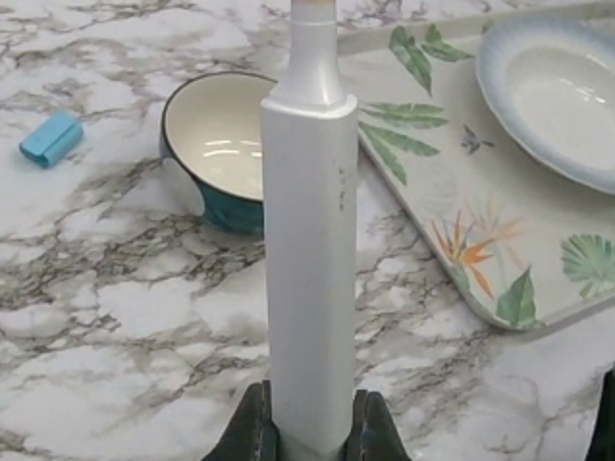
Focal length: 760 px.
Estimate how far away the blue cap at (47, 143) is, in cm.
51.9
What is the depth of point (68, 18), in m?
0.575
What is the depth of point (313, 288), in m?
0.101
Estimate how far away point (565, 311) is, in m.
0.575
